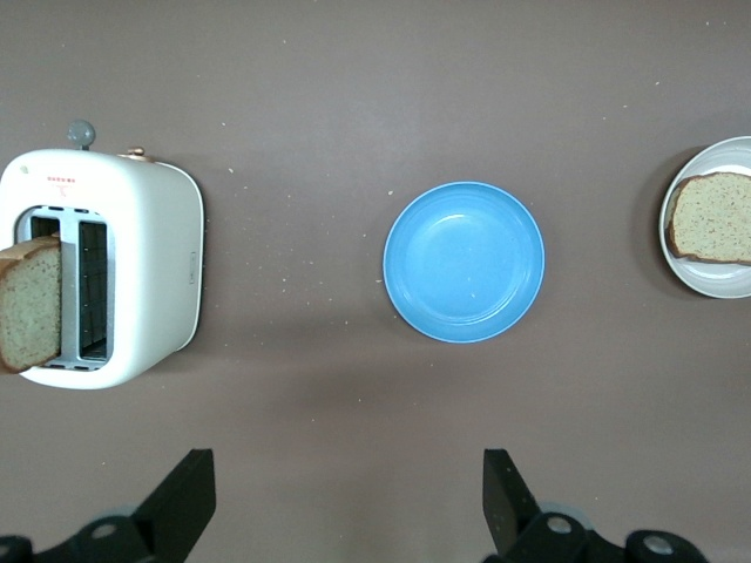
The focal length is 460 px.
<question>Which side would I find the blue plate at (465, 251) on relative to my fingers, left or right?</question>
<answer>Right, as far as I can tell.</answer>
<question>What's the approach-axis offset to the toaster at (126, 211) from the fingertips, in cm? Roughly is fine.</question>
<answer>The toaster at (126, 211): 25 cm.</answer>
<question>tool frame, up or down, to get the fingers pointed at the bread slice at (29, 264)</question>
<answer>For pointing at the bread slice at (29, 264), the required vertical shift in the tool frame is up.</answer>
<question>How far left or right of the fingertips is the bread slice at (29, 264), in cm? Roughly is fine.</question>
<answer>28 cm to the left.</answer>
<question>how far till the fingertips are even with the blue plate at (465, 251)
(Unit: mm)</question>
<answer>414 mm.</answer>
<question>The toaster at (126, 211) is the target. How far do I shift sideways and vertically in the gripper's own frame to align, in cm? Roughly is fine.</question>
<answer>The alignment correction needed for the toaster at (126, 211) in the end effector's frame is 22 cm to the left and 11 cm up.</answer>
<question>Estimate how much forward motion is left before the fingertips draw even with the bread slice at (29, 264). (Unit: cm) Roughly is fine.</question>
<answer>Close to 21 cm.</answer>
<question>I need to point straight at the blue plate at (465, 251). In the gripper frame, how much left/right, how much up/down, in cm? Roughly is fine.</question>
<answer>To center the blue plate at (465, 251) on the tool axis, the gripper moves 12 cm to the right and 7 cm up.</answer>
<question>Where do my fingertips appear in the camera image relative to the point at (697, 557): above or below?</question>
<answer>In the camera image, the fingertips are above the point at (697, 557).</answer>
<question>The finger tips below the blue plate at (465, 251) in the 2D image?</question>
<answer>Yes.</answer>
